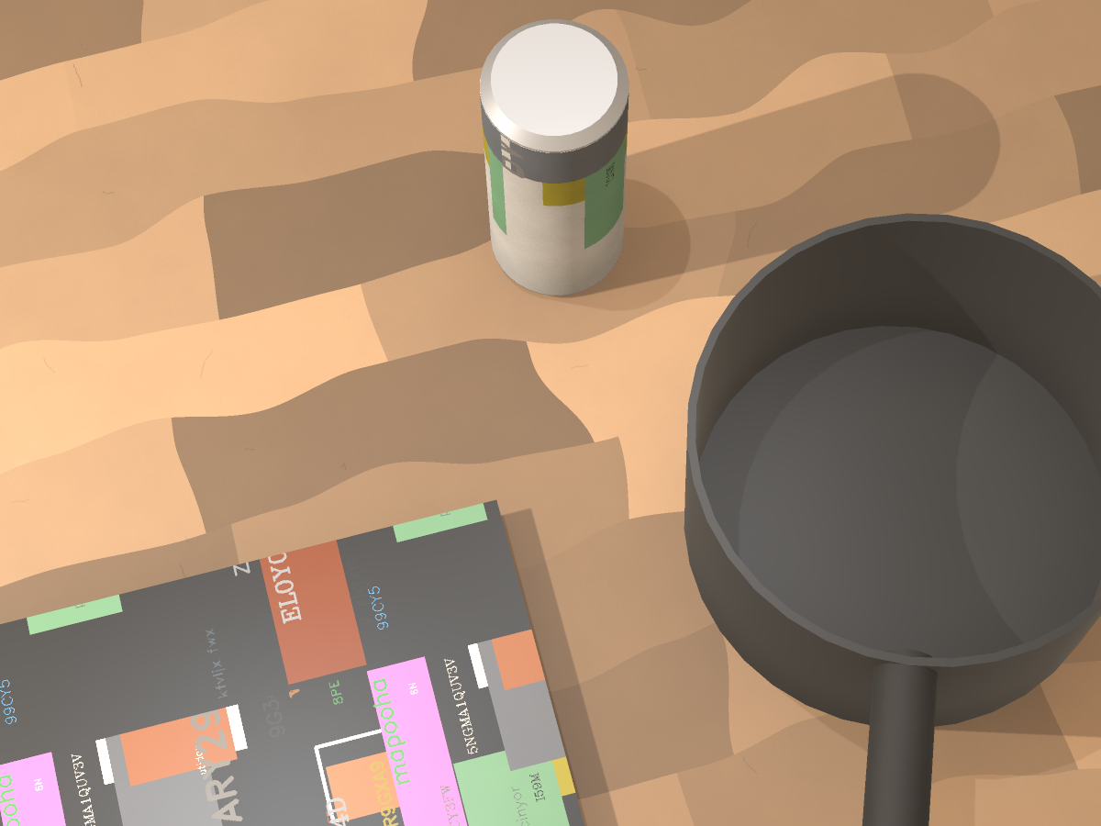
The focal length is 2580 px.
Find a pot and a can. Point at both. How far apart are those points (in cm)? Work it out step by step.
Pot: at (901, 479), depth ~ 99.6 cm
Can: at (555, 154), depth ~ 91.0 cm
Gap across the image ~ 17.7 cm
Depth gap = 99.6 - 91.0 = 8.6 cm
Total distance = sqrt(gap across the image**2 + depth gap**2) = sqrt(17.7**2 + 8.6**2) = 19.7 cm
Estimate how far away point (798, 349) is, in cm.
101.6
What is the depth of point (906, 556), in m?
0.985
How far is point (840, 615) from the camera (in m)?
0.977
